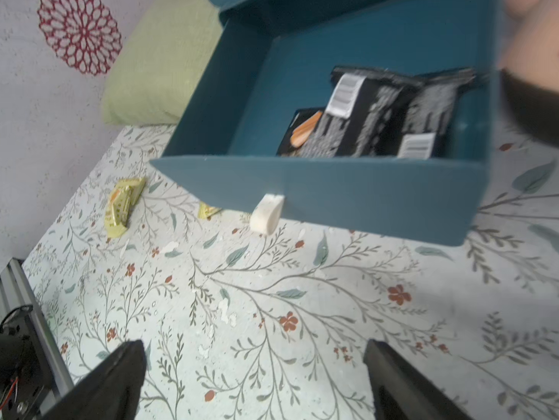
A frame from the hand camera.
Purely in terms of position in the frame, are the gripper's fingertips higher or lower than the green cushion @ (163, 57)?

lower

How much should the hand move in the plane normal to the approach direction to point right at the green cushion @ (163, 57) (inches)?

left: 4.9 inches / up: 4.2 inches

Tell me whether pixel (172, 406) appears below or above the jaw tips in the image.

below

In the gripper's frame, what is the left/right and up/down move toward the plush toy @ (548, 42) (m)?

right: 0.169 metres / up: 0.103 metres

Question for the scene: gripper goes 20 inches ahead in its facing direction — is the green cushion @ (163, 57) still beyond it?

nope

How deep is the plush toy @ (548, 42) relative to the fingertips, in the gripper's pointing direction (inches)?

roughly 4.4 inches

